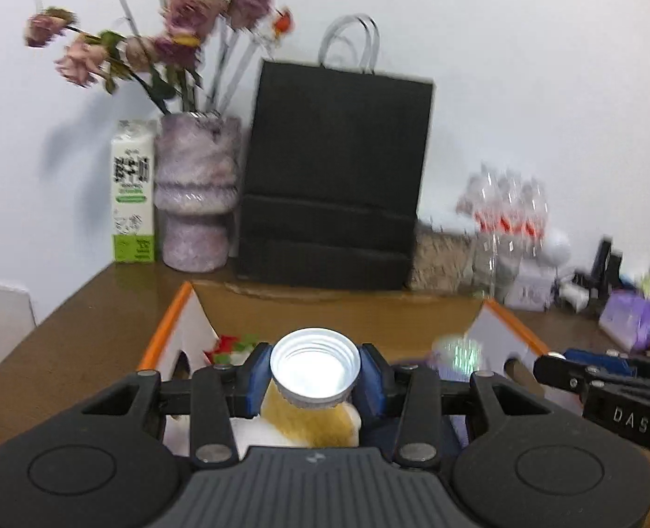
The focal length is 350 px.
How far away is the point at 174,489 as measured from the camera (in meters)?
0.05

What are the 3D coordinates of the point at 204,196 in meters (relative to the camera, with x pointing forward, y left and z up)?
(0.475, 0.173, 0.097)

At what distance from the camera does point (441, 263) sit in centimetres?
54.3

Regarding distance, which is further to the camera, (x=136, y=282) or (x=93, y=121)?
(x=93, y=121)

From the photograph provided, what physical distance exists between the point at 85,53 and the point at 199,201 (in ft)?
0.89

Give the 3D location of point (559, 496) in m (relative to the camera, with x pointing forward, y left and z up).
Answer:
(0.039, -0.040, -0.039)

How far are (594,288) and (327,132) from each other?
697 millimetres

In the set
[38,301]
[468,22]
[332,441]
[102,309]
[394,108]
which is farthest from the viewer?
[38,301]

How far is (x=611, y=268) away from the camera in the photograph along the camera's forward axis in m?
0.63

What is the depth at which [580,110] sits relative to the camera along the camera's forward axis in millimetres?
555

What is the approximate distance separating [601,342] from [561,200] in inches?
13.02

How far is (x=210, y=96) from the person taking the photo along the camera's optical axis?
0.42 m

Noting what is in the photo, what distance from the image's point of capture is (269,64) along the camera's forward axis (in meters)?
0.43

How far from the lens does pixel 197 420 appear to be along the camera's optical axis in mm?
70

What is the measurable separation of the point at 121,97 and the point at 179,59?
272mm

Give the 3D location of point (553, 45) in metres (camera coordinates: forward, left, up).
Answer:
(0.504, -0.483, 0.458)

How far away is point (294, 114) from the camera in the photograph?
457 mm

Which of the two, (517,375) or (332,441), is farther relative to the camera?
(517,375)

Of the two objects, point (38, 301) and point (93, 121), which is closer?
point (93, 121)

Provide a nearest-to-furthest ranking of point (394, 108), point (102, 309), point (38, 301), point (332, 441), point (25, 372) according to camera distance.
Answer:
1. point (332, 441)
2. point (25, 372)
3. point (102, 309)
4. point (394, 108)
5. point (38, 301)

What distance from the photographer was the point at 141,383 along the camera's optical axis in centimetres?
8.6

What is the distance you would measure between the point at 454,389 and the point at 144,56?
0.55m

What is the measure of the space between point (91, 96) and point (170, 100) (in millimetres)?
246
